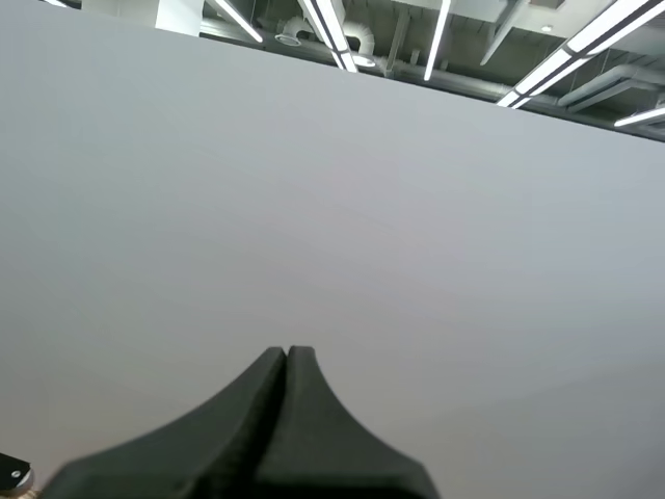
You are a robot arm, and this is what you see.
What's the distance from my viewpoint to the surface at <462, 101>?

47.6 cm.

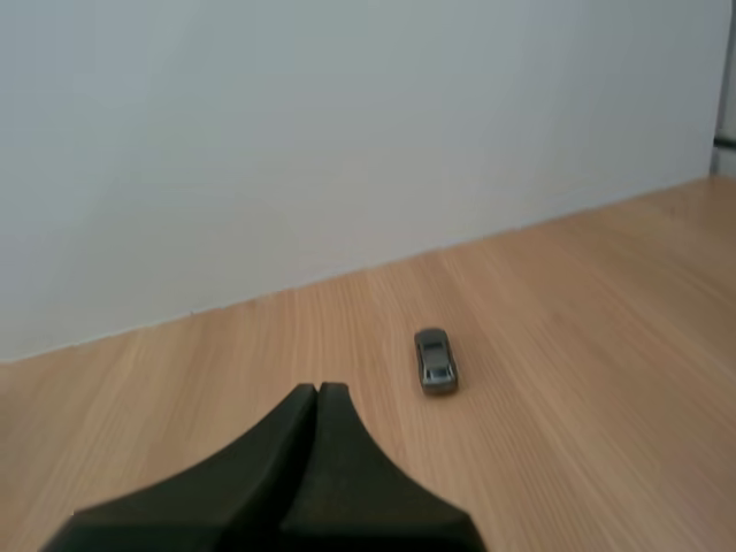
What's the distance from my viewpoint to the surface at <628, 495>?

22.5 cm.

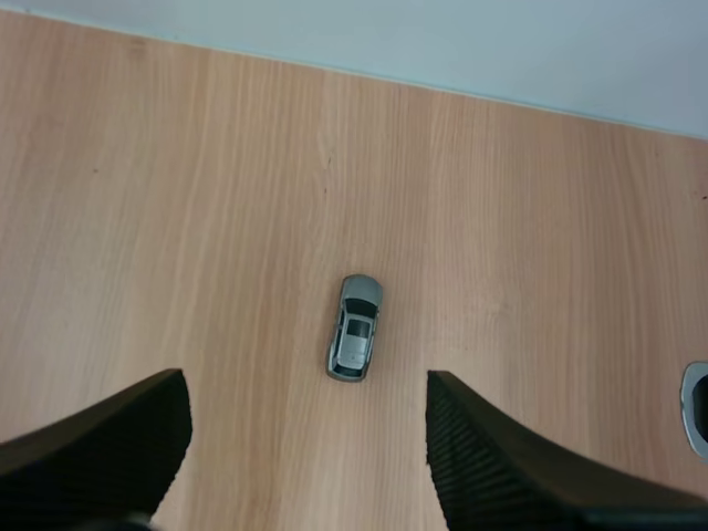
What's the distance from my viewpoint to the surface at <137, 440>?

9.1 cm.

